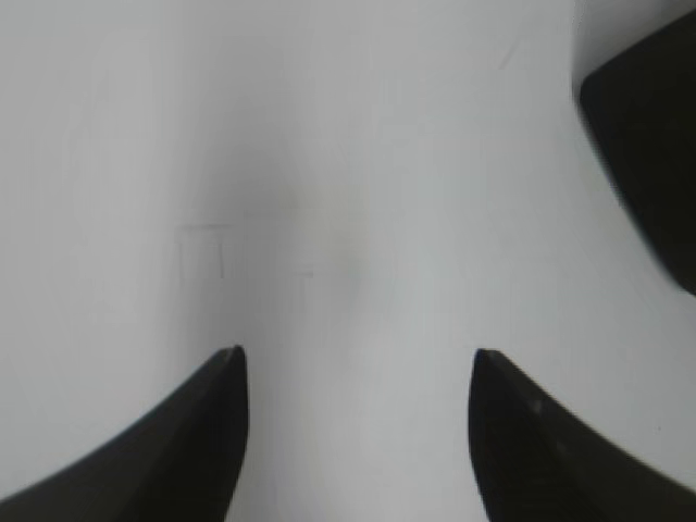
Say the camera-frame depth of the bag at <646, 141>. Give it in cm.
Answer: 32.3 cm
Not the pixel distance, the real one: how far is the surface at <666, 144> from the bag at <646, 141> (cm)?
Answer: 1.1 cm
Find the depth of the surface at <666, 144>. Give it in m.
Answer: 0.321 m
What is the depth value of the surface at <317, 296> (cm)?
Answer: 33.8 cm
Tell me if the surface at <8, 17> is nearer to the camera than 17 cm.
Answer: no
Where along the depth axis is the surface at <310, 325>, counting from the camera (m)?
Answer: 0.338 m
